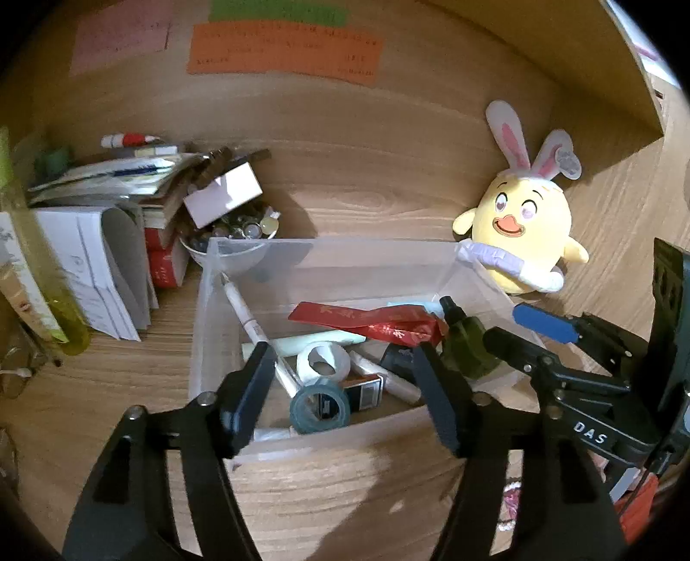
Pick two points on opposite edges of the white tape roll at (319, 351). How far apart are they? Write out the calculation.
Actual size ≈ 4.0 cm
Opposite edges: (296, 363), (350, 361)
Size in the image = √((350 - 296)² + (363 - 361)²) = 54 px
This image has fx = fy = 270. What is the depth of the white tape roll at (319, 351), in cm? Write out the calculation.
Depth = focal length · actual size / size in the image = 270 · 4.0 / 54 = 20.0 cm
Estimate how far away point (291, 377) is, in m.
0.176
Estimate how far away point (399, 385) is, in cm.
19.8
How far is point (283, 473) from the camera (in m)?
0.144
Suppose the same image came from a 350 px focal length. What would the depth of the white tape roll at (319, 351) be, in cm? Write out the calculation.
Depth = focal length · actual size / size in the image = 350 · 4.0 / 54 = 25.9 cm
